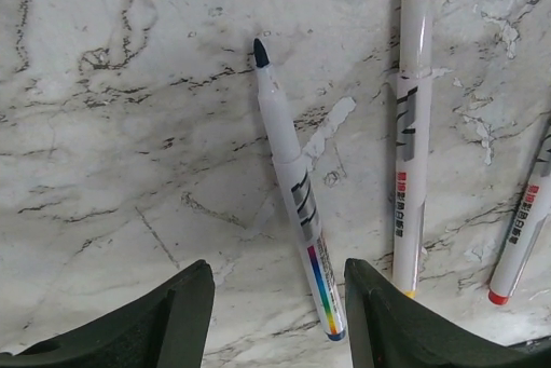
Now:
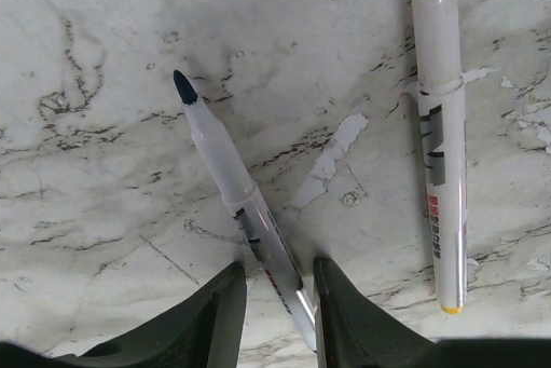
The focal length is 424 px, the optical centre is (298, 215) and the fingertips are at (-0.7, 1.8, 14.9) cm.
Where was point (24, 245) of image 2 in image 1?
[10, 213]
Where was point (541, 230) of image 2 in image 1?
[476, 219]
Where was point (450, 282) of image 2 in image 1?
[408, 261]
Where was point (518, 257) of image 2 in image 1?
[457, 247]
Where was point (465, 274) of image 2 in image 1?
[418, 260]
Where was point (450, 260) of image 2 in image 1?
[410, 237]
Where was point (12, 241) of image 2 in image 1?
out of view
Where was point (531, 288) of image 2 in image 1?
[466, 281]
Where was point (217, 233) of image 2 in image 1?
[209, 208]
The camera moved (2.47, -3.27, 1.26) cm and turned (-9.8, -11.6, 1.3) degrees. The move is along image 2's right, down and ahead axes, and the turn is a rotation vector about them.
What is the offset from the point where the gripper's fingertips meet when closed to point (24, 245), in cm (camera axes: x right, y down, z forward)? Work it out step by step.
In image 1: (10, 213)
Lens distortion: small
With the camera's turn undone = (10, 213) rotated by (9.8, 11.6, -1.3) degrees = (118, 149)
Parallax in y = 149 - 245 = -96 px
Pixels from centre = 149 - 215 = -66 px
Depth = (focal length * move down - pixels from centre * move ahead) / parallax = (424 * (-3.27) - (-66) * 1.26) / (-96) = (-1386.48 - (-83.16)) / (-96) = -1303.32 / (-96) = 13.6 cm
Right of the camera = (x - centre x) * depth / focal length = (24 - 298) * 13.6 / 424 = -8.8 cm
Down from the camera = (y - centre y) * depth / focal length = (245 - 215) * 13.6 / 424 = 1.0 cm
Offset = (right, down, depth) - fingertips = (-8.8, 1.0, 13.6) - (-0.7, 1.8, 14.9) = (-8.1, -0.8, -1.3) cm
Is that point where the fingertips would close? no
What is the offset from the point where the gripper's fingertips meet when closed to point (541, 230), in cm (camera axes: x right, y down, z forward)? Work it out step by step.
In image 1: (476, 219)
Lens distortion: small
With the camera's turn undone = (476, 219) rotated by (9.8, 11.6, -1.3) degrees = (591, 136)
Parallax in y = 136 - 230 = -94 px
Pixels from centre = 136 - 215 = -79 px
Depth = (focal length * move down - pixels from centre * move ahead) / parallax = (424 * (-3.27) - (-79) * 1.26) / (-94) = (-1386.48 - (-99.54)) / (-94) = -1286.94 / (-94) = 13.7 cm
Right of the camera = (x - centre x) * depth / focal length = (541 - 298) * 13.7 / 424 = 7.9 cm
Down from the camera = (y - centre y) * depth / focal length = (230 - 215) * 13.7 / 424 = 0.5 cm
Offset = (right, down, depth) - fingertips = (7.9, 0.5, 13.7) - (-0.7, 1.8, 14.9) = (8.6, -1.3, -1.2) cm
Is that point where the fingertips would close? no
